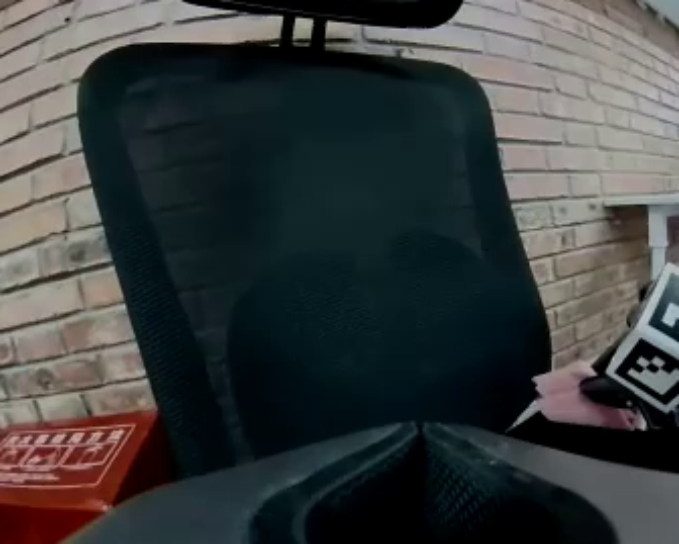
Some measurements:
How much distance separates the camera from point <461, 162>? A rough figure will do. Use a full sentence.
Point <461, 162> is at a depth of 39 centimetres.
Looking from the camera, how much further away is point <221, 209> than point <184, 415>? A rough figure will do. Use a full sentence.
How much farther point <221, 209> is than point <184, 415> from the camera: 7 centimetres.
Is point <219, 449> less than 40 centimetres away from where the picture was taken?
Yes.
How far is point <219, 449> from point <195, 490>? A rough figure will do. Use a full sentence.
The actual distance between point <219, 449> and point <195, 490> is close to 21 centimetres.
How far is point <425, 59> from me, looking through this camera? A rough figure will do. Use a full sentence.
Point <425, 59> lies at roughly 49 centimetres from the camera.
